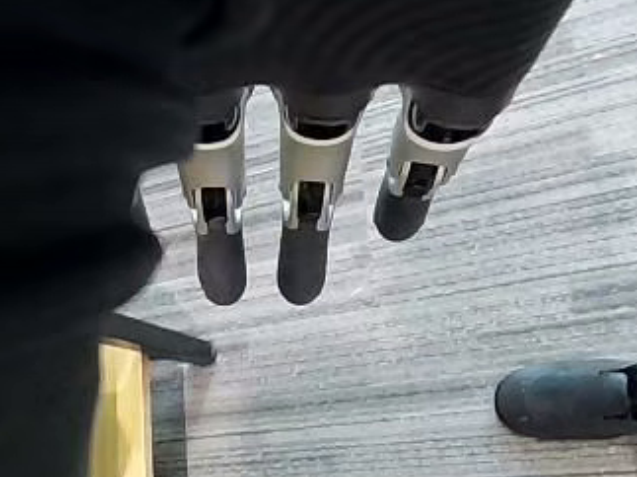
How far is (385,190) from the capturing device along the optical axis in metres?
0.167

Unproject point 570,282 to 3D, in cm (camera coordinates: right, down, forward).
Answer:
(21.8, 4.0, 53.6)

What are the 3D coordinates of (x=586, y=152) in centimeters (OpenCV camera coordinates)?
(23.6, -7.3, 56.4)

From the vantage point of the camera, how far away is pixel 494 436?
517mm

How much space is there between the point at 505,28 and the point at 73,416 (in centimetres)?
6.8

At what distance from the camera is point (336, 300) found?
60.2 cm

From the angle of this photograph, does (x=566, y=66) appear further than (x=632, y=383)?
Yes

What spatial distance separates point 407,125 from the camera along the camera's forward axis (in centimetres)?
13.2

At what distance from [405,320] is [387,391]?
0.070 m

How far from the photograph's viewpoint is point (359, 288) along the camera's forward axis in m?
0.597

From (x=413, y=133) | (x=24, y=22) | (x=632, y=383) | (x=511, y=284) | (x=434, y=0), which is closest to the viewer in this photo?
(x=24, y=22)

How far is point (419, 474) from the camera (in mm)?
527

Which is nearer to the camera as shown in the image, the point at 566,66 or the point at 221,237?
the point at 221,237

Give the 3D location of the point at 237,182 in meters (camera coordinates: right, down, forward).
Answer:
(-0.019, -0.013, 0.144)

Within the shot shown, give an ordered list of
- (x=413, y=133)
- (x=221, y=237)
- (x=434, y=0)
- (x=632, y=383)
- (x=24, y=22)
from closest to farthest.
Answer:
1. (x=24, y=22)
2. (x=434, y=0)
3. (x=413, y=133)
4. (x=221, y=237)
5. (x=632, y=383)

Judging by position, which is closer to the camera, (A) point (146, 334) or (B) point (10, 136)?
(B) point (10, 136)

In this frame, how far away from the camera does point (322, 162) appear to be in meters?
0.145

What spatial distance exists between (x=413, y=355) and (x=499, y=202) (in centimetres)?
16.3

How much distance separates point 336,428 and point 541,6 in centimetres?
52.9

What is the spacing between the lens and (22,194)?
0.158 feet

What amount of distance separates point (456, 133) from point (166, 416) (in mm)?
575

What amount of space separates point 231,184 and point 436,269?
0.457 meters

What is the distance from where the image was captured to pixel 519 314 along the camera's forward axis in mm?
542
